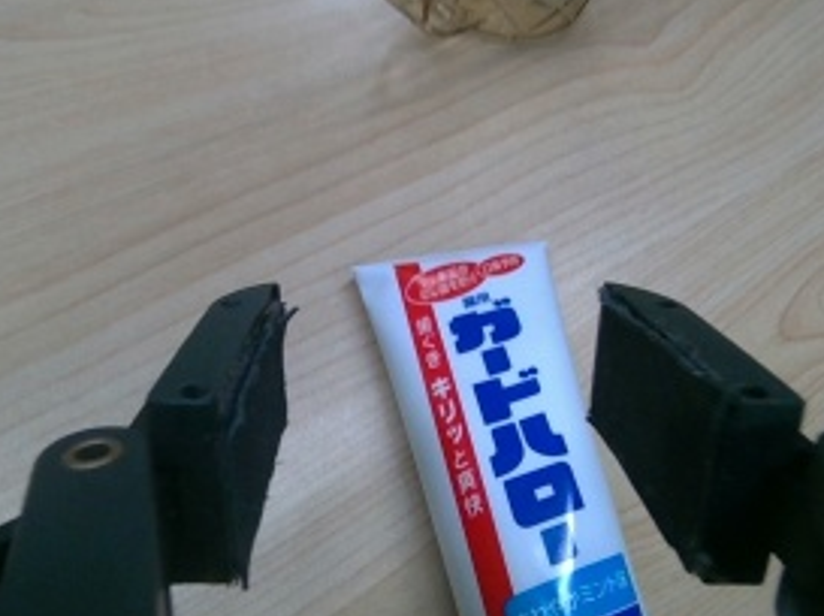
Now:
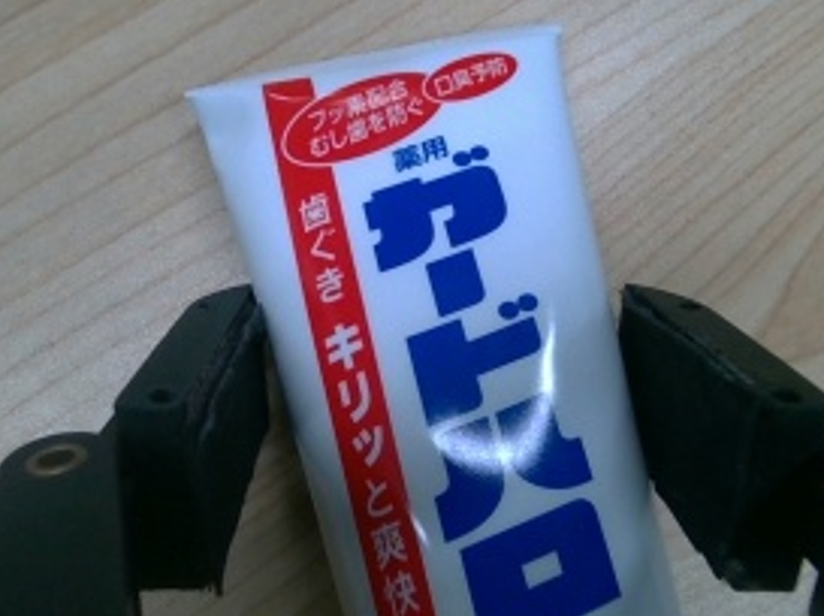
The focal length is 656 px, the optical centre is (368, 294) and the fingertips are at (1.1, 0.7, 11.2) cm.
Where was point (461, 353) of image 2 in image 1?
[500, 392]
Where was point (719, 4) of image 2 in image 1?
[630, 239]
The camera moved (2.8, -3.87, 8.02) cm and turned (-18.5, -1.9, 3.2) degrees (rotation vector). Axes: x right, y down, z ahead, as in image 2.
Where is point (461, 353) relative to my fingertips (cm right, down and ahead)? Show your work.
Match in image 1: (500, 392)
Lens distortion: small
Without the rotation = (500, 392) rotated by (18.5, 1.9, -3.2) degrees = (523, 170)
Parallax in y = 170 − 353 = -183 px
Pixels from centre = 170 − 294 = -124 px
Depth = (focal length × move down − pixels from centre × move ahead) ÷ parallax = (656 × (-3.87) − (-124) × 8.02) ÷ (-183) = (-2538.72 − (-994.48)) ÷ (-183) = -1544.24 ÷ (-183) = 8.4 cm
Right of the camera = (x − centre x) × depth ÷ focal length = (461 − 368) × 8.4 ÷ 656 = 1.2 cm
Down from the camera = (y − centre y) × depth ÷ focal length = (353 − 294) × 8.4 ÷ 656 = 0.8 cm
Offset = (right, down, depth) − fingertips = (1.2, 0.8, 8.4) − (1.1, 0.7, 11.2) = (0.1, 0.1, -2.8) cm
Between the fingers? maybe
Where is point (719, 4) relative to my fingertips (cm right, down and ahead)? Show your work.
Match in image 1: (630, 239)
Lens distortion: small
Without the rotation = (630, 239) rotated by (18.5, 1.9, -3.2) degrees = (670, -8)
Parallax in x = 670 − 719 = -49 px
Pixels from centre = 670 − 368 = 302 px
Depth = (focal length × move right − pixels from centre × move ahead) ÷ parallax = (656 × 2.8 − 302 × 8.02) ÷ (-49) = (1836.8 − 2422.04) ÷ (-49) = -585.24 ÷ (-49) = 11.9 cm
Right of the camera = (x − centre x) × depth ÷ focal length = (719 − 368) × 11.9 ÷ 656 = 6.4 cm
Down from the camera = (y − centre y) × depth ÷ focal length = (4 − 294) × 11.9 ÷ 656 = -5.3 cm
Offset = (right, down, depth) − fingertips = (6.4, -5.3, 11.9) − (1.1, 0.7, 11.2) = (5.3, -6.0, 0.7) cm
Between the fingers? no
